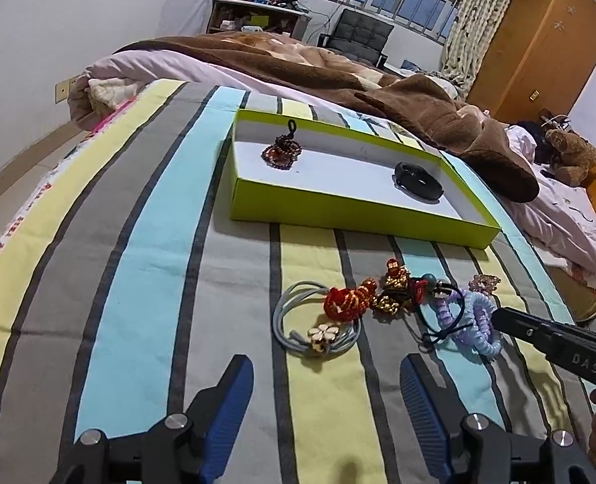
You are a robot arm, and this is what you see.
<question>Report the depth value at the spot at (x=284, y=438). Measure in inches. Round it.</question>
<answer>around 5 in</answer>
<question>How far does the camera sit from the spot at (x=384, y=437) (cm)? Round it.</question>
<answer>around 13 cm</answer>
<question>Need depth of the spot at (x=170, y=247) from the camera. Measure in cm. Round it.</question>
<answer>around 19 cm</answer>
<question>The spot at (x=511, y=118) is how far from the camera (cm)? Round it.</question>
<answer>around 166 cm</answer>
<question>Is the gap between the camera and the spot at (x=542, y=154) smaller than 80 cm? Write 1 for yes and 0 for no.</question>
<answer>0</answer>
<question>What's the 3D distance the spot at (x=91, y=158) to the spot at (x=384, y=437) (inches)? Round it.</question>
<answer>around 12 in</answer>
